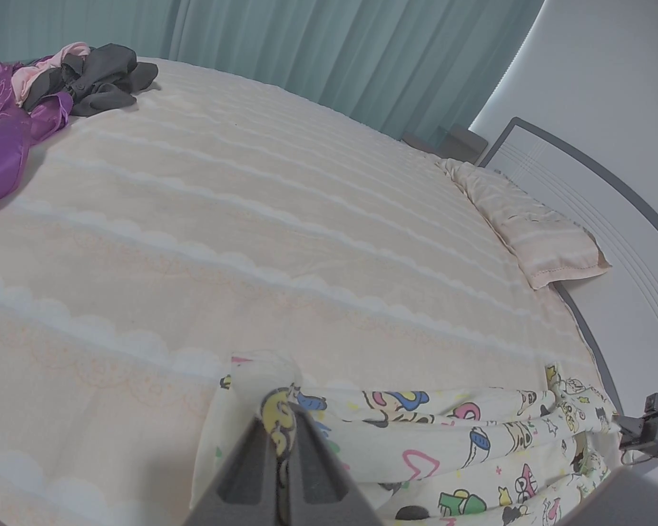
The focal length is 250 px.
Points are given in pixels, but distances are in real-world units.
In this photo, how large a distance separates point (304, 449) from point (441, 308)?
21.9 cm

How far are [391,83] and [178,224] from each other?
152.2cm

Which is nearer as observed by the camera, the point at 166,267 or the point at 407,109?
the point at 166,267

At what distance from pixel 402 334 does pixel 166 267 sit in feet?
0.581

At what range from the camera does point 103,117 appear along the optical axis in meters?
0.224

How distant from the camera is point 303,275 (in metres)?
0.182

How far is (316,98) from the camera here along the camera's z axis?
1234 mm

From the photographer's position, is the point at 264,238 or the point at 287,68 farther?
the point at 287,68

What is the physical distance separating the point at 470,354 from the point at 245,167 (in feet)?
1.016

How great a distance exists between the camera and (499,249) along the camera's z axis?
1.844 ft

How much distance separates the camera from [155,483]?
0.198 ft

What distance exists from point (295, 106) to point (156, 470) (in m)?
0.867

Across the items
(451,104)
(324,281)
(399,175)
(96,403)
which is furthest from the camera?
(451,104)

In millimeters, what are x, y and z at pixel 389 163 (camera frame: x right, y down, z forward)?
(158, -250, 612)

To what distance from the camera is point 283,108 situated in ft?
2.038

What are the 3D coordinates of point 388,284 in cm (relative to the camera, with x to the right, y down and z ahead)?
(5.4, 1.8, 22.2)

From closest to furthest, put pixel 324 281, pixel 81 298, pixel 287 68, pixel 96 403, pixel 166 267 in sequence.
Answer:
pixel 96 403 < pixel 81 298 < pixel 166 267 < pixel 324 281 < pixel 287 68

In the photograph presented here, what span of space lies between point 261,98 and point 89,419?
789 mm

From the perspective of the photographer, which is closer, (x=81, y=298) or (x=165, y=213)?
(x=81, y=298)

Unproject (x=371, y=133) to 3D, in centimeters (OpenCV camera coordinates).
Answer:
(17.7, -50.1, 91.4)

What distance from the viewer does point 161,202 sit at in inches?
6.67

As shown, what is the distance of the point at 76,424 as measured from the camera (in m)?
0.056

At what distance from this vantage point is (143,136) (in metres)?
0.230
